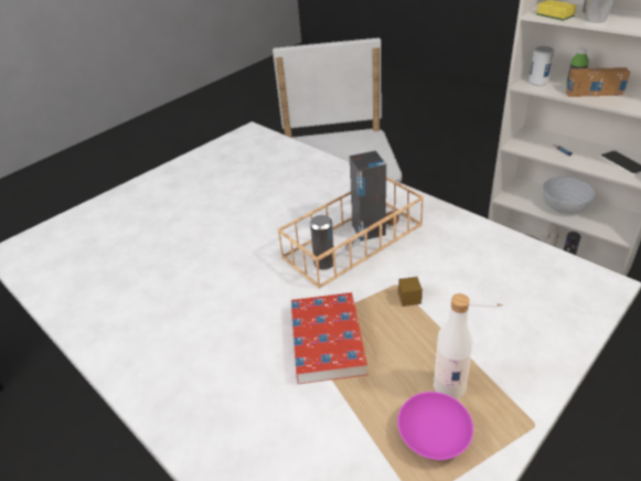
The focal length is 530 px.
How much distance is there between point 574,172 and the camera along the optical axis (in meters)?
2.11

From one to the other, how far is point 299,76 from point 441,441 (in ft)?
5.13

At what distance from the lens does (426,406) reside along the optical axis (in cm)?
97.4

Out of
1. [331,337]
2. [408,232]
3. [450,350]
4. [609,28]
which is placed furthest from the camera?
[609,28]

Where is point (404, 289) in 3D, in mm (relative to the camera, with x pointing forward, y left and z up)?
(1161, -182, -107)

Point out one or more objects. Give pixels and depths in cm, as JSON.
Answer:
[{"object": "block", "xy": [409, 291], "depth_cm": 115.6}, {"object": "box", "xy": [367, 192], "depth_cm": 128.0}, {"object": "bottle", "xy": [453, 350], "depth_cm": 90.7}, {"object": "book", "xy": [327, 339], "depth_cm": 108.5}]

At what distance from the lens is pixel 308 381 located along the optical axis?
1.04 meters

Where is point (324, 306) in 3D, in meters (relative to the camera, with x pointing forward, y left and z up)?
(1.157, -0.009, -0.142)

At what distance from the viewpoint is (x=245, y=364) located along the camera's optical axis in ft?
3.58

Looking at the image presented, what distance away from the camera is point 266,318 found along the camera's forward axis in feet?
3.89

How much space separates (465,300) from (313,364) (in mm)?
333

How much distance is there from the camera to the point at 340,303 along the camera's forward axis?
1.16 meters

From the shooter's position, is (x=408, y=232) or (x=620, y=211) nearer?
(x=408, y=232)

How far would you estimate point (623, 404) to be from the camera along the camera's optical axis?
1698 mm

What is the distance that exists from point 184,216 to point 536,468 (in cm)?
124.8

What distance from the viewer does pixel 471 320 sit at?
44.79 inches

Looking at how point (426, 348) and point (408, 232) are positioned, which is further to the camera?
point (408, 232)

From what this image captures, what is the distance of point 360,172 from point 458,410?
564mm
